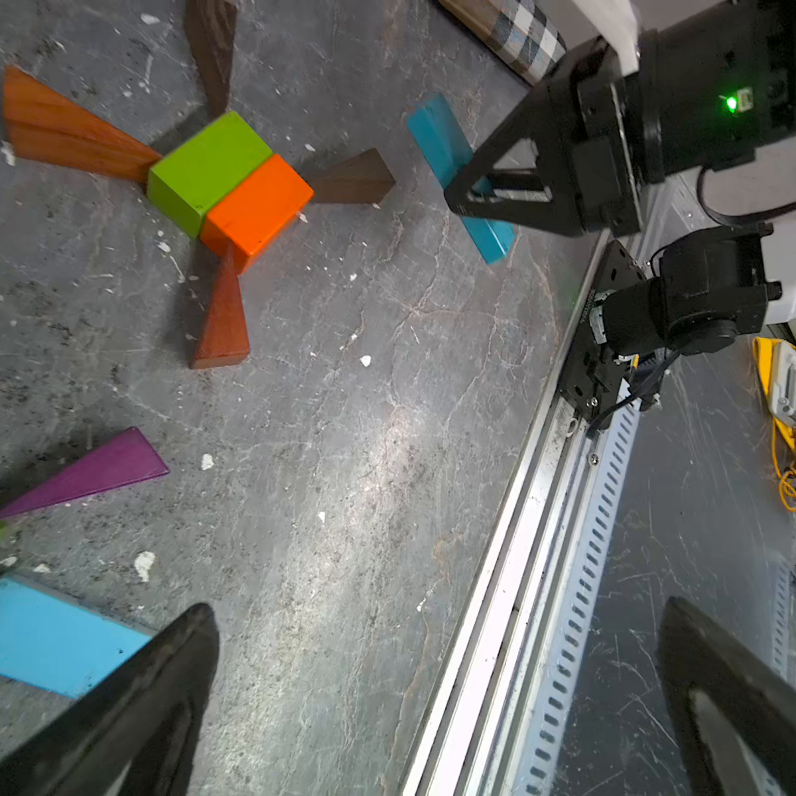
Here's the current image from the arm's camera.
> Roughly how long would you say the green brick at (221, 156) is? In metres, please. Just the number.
0.064
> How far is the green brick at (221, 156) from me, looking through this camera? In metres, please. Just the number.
0.239
